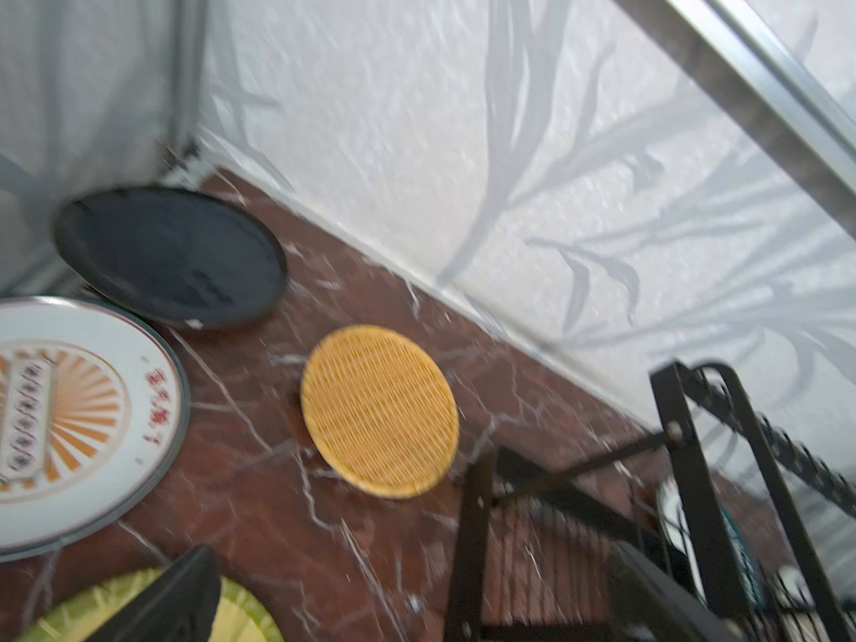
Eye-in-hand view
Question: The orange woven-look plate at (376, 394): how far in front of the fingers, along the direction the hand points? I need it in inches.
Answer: 11.7 in

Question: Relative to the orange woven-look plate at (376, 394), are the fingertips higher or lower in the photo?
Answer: lower

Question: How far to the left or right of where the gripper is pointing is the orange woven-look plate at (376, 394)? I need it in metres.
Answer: 0.037 m to the left

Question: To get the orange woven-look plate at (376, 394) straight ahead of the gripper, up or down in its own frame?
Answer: down

